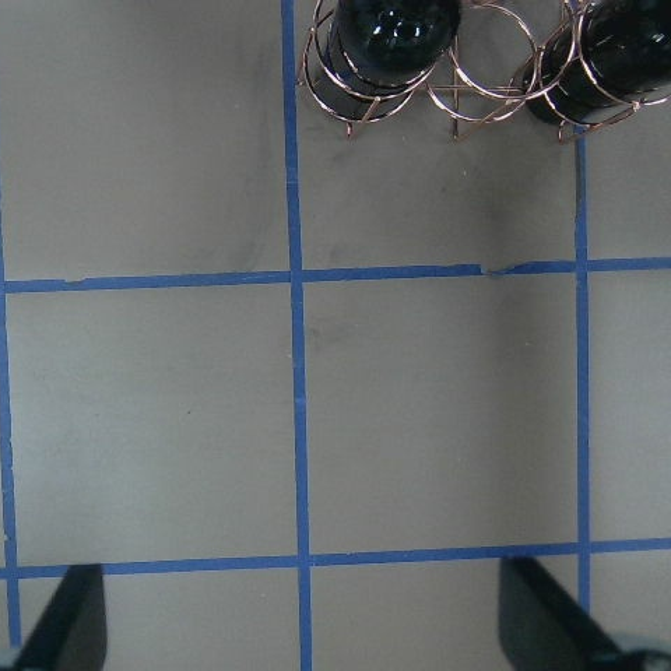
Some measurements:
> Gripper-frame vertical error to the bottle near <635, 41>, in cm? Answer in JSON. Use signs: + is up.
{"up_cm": 21.0}
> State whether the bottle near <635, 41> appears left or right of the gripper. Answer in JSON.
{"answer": "right"}
